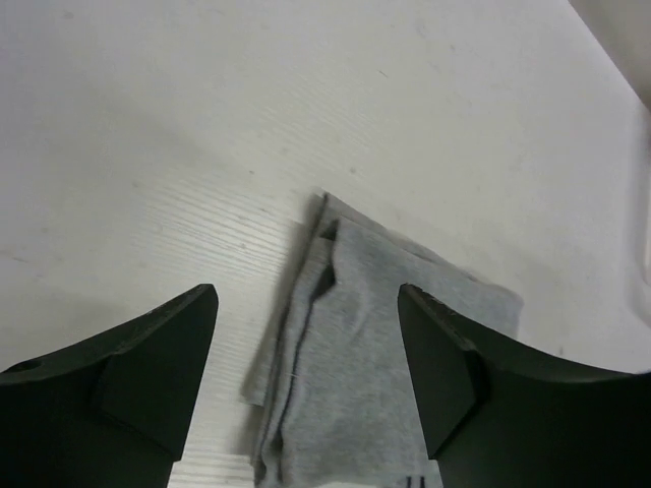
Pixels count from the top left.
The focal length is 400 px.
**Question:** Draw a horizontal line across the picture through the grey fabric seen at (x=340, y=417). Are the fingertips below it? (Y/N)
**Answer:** N

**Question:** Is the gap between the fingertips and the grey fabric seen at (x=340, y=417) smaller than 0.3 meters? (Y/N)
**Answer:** Y

